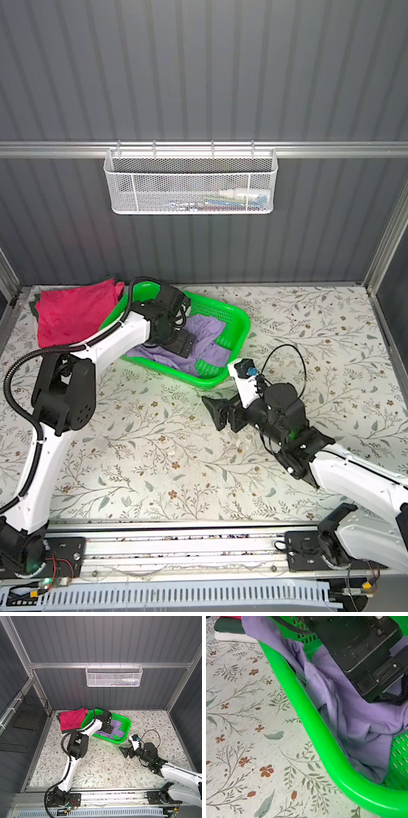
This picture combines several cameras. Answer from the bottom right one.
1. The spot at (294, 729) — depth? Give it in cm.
roughly 35.1 cm
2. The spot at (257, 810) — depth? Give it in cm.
roughly 28.7 cm
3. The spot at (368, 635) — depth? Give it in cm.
roughly 24.5 cm
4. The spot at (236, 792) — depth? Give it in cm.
roughly 30.8 cm
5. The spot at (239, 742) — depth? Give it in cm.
roughly 35.8 cm
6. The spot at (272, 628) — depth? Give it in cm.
roughly 30.3 cm
